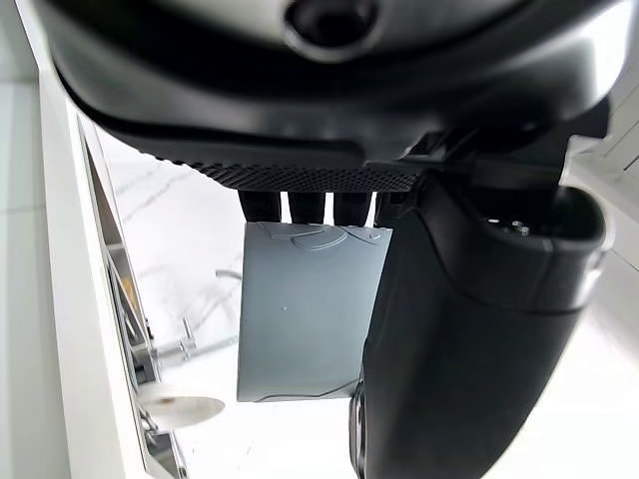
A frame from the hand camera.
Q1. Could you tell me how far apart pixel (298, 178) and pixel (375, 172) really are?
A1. 0.023 metres

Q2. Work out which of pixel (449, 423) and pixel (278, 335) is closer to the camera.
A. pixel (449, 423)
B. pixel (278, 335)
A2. A

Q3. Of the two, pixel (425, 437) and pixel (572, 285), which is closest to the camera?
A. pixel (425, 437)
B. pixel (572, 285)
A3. B

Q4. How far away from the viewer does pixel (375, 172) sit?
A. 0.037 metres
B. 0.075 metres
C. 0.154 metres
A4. B

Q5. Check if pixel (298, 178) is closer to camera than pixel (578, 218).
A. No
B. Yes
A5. A

